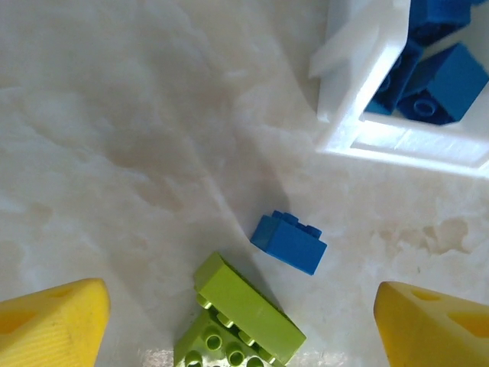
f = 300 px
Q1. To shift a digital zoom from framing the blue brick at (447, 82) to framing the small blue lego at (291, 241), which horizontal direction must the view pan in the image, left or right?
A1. left

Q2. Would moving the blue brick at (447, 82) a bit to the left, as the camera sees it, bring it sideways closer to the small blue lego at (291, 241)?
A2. yes

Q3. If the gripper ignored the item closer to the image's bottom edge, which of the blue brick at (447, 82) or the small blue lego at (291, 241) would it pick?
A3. the blue brick

